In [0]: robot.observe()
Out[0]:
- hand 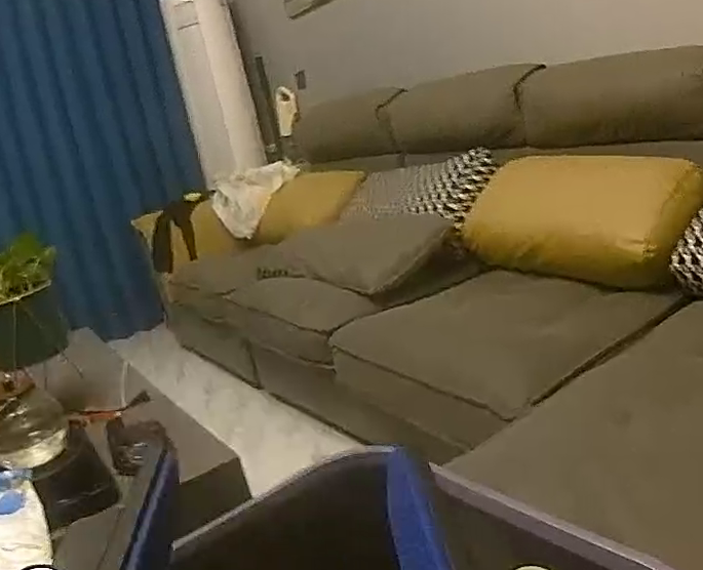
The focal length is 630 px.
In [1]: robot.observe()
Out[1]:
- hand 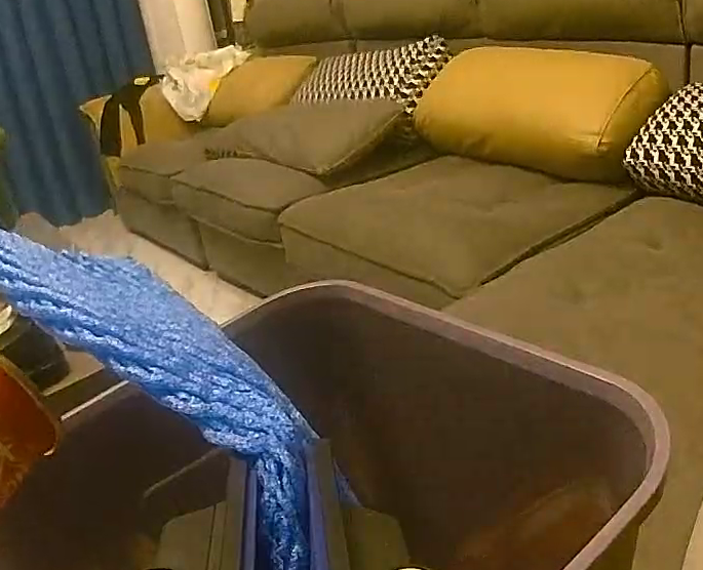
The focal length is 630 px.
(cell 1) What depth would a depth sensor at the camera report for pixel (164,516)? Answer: Approximately 0.31 m.
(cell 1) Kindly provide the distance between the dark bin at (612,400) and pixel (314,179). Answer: Straight line: 1.46 m.
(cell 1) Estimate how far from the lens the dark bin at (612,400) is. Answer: About 0.20 m.
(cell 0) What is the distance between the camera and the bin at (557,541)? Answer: It's about 0.21 m away.
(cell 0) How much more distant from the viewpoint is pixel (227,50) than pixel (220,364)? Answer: Something like 0.68 m.
